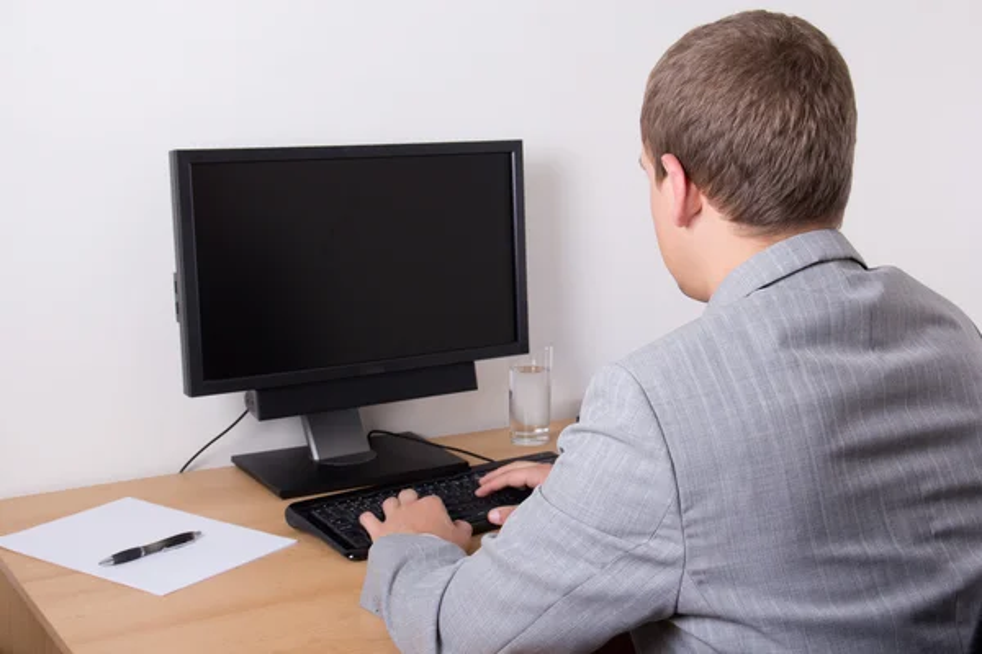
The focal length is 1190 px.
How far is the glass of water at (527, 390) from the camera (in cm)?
201.8
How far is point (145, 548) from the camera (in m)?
1.492
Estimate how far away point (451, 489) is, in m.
1.595
